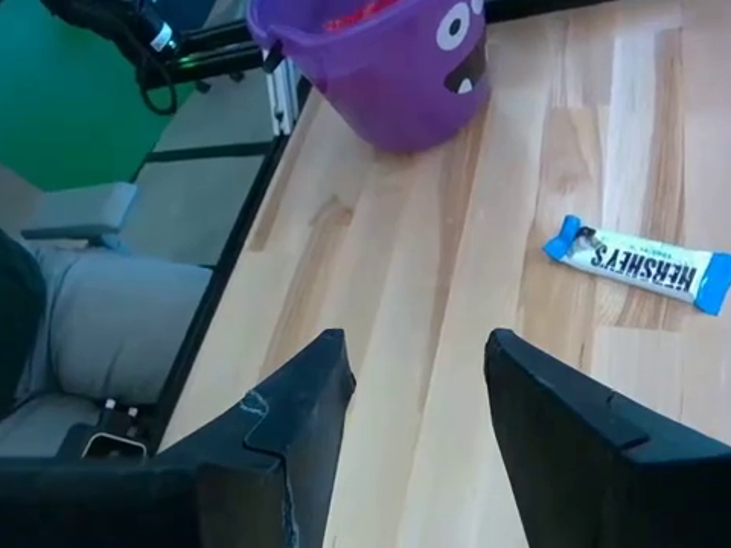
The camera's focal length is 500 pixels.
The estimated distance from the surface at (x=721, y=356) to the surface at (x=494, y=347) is 20.3 cm.
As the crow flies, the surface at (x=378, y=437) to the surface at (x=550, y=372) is 22.2 cm.
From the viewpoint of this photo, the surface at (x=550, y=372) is 8.3 cm away.
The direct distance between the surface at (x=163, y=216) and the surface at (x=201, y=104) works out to 70.5 cm.
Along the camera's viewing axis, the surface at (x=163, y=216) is 208.5 cm out.
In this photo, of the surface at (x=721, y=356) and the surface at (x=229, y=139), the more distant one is the surface at (x=229, y=139).
